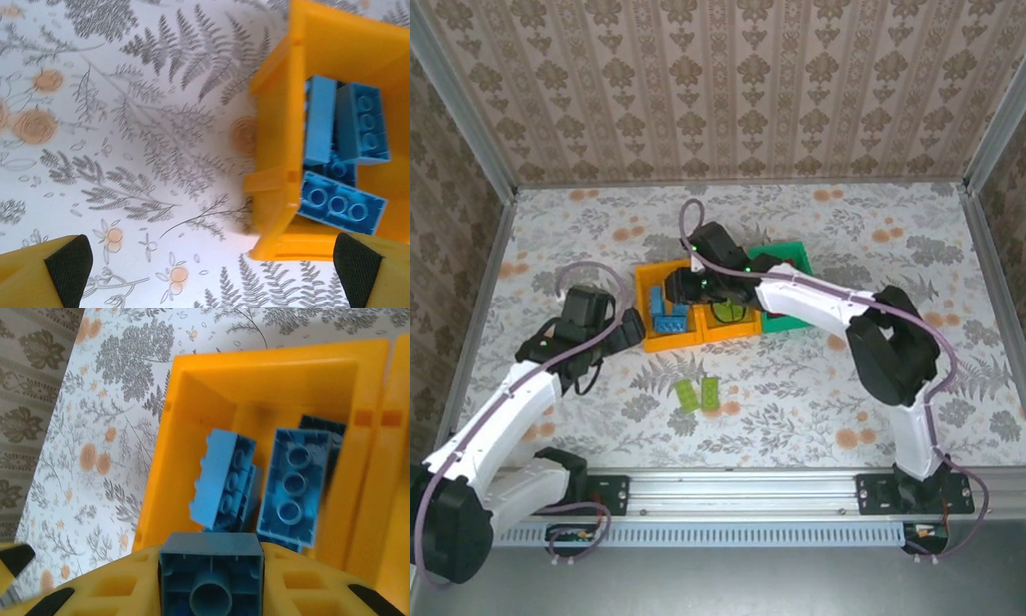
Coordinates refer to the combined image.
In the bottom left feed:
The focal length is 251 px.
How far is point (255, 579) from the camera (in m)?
0.07
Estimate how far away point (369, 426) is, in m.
0.10
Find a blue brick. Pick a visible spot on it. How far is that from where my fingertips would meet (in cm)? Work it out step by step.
Where the fingertips would meet: pixel (210, 557), depth ≈ 9.3 cm
Blue brick: pixel (211, 577), depth ≈ 7.2 cm
Forward = object depth - fingertip depth = 7.2 - 9.3 = -2.1 cm
Right of the fingertips ≈ 0.0 cm
Down from the fingertips ≈ -0.2 cm
Distance = √(forward² + right² + down²) = √((-2.1)² + 0.0² + (-0.2)²) = 2.1 cm
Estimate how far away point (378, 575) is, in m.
0.10
